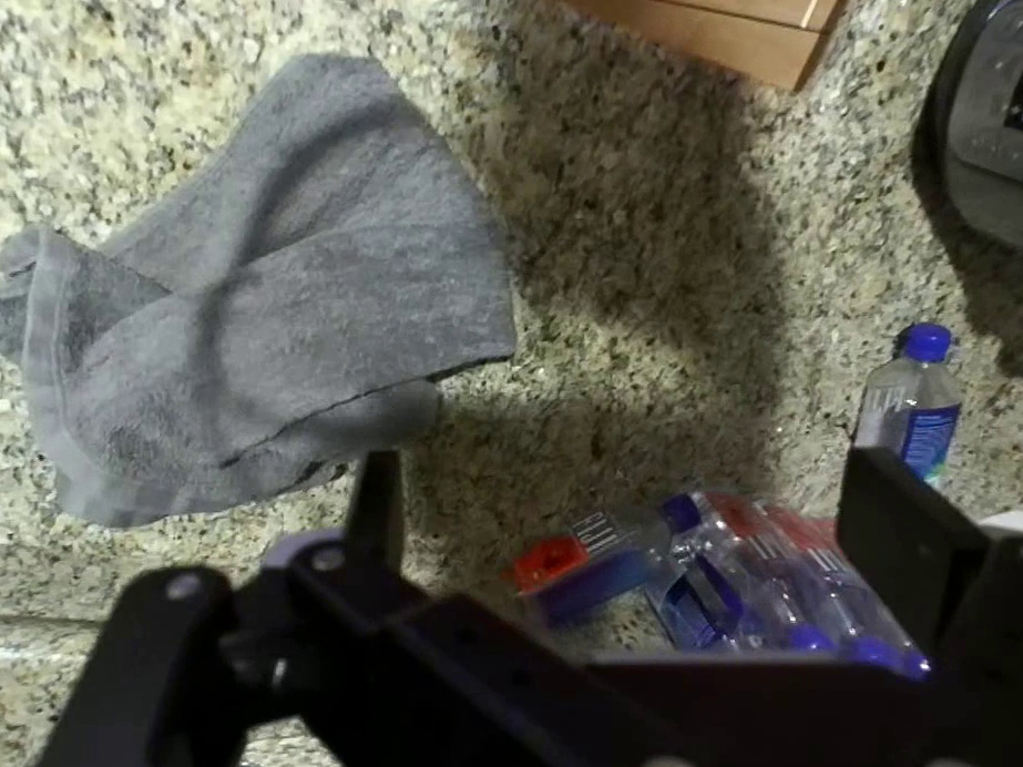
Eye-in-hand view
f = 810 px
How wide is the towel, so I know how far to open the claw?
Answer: 207 mm
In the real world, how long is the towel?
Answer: 308 mm
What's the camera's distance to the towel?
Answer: 478 mm
